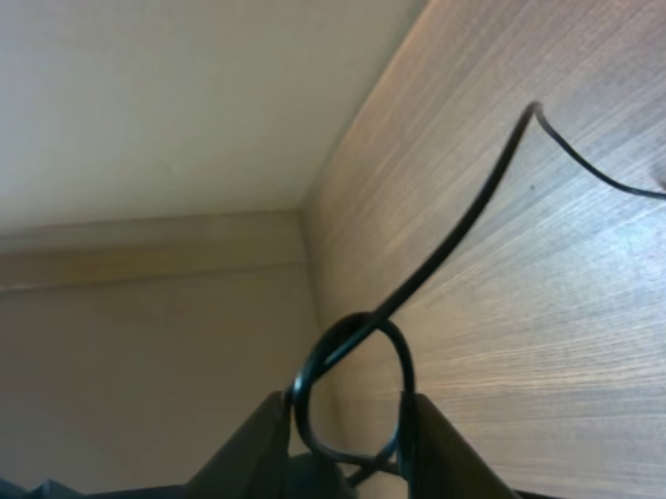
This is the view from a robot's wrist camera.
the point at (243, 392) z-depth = 77.9cm
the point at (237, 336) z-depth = 80.3cm
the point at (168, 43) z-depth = 44.6cm
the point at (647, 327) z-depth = 27.4cm
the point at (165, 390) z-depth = 75.2cm
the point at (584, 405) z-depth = 32.3cm
